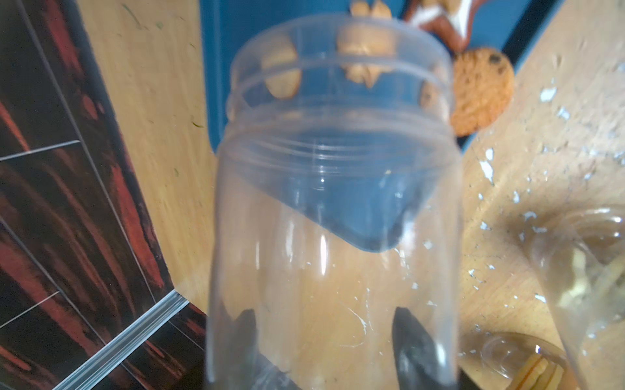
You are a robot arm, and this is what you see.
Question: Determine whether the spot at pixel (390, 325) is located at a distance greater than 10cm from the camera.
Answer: Yes.

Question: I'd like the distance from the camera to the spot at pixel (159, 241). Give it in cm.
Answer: 43.8

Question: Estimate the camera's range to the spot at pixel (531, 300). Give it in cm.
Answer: 16.6

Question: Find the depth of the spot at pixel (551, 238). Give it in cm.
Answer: 14.3

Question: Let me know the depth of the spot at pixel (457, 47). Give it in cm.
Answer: 11.5

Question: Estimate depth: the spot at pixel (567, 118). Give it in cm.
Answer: 11.6

